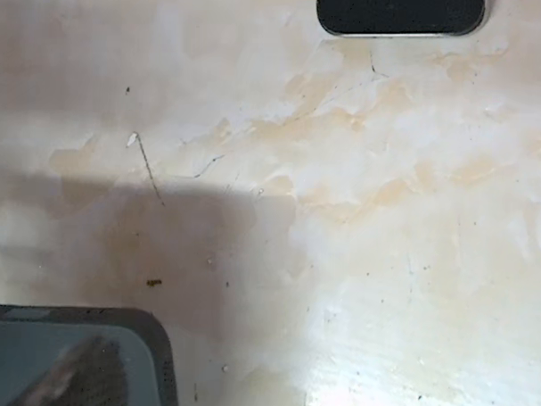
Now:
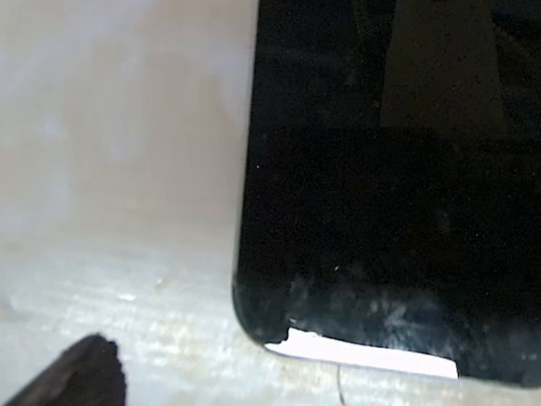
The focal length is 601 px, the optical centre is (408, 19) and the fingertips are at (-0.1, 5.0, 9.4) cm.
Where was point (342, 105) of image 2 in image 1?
out of view
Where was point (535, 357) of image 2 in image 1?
[458, 14]
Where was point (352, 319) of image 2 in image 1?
[372, 10]
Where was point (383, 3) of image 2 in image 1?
out of view
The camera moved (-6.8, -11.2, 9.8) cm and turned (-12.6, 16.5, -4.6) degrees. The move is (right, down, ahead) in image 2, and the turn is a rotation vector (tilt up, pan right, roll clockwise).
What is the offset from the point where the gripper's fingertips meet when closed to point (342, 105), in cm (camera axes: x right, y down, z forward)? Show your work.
Same point in image 1: out of view, so can't triangulate
Depth by eye ≈ 11.7 cm
Right of the camera = (x − centre x) × depth ÷ focal length = (342 − 408) × 11.7 ÷ 601 = -1.3 cm
Down from the camera = (y − centre y) × depth ÷ focal length = (105 − 19) × 11.7 ÷ 601 = 1.7 cm
Offset = (right, down, depth) − fingertips = (-1.3, 1.7, 11.7) − (-0.1, 5.0, 9.4) = (-1.2, -3.3, 2.3) cm
Between the fingers? no
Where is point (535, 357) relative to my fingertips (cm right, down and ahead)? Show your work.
Same point in image 1: (458, 14)
Lens distortion: small
Without the rotation = (458, 14) rotated by (12.6, -16.5, 4.6) degrees = (287, -126)
Parallax in y = -126 − 357 = -483 px
Pixels from centre = -126 − 19 = -145 px
Depth = (focal length × move down − pixels from centre × move ahead) ÷ parallax = (601 × (-11.2) − (-145) × 9.8) ÷ (-483) = (-6731.2 − (-1421)) ÷ (-483) = -5310.2 ÷ (-483) = 11.0 cm
Right of the camera ≈ 2.3 cm
Down from the camera ≈ 5.8 cm
Offset = (right, down, depth) − fingertips = (2.3, 5.8, 11.0) − (-0.1, 5.0, 9.4) = (2.4, 0.8, 1.6) cm
Between the fingers? maybe
